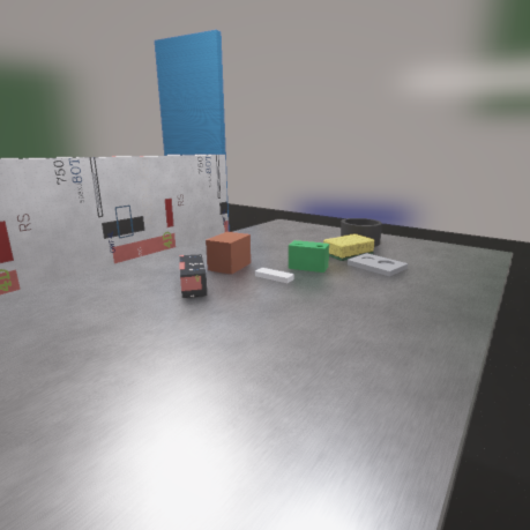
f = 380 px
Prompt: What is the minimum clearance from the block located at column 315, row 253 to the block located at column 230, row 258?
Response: around 7.4cm

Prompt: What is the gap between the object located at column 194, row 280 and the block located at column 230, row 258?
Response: around 1.8cm

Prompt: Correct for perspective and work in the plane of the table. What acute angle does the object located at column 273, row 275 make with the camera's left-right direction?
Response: around 35°

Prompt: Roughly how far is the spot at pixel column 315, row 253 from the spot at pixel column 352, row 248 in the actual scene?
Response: around 11.0cm

